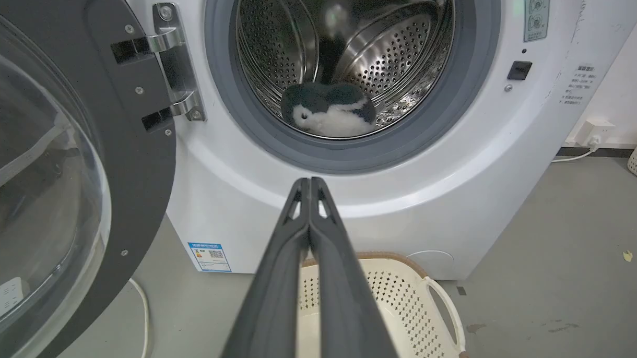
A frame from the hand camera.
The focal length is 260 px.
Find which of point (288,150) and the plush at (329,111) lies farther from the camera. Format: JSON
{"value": "plush at (329,111)"}

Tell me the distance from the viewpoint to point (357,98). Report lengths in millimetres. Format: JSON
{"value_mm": 525}

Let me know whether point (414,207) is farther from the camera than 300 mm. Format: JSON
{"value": true}

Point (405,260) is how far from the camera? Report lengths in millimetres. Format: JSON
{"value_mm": 473}

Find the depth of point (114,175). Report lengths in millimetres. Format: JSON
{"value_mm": 258}

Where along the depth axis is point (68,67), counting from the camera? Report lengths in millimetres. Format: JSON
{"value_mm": 197}

